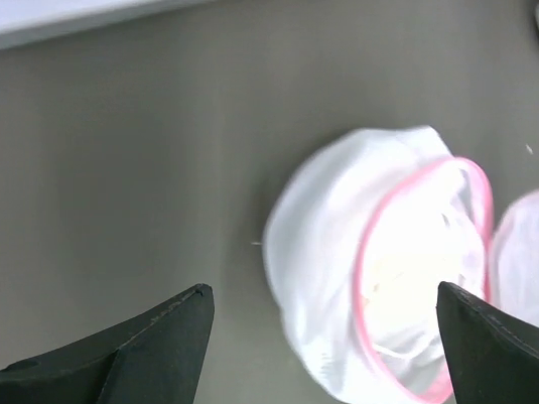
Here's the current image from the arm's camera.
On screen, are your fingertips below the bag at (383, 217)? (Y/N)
Y
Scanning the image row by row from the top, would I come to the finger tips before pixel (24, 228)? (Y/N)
N
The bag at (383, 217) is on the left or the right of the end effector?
right
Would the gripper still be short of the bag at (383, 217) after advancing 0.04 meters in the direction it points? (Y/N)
Y
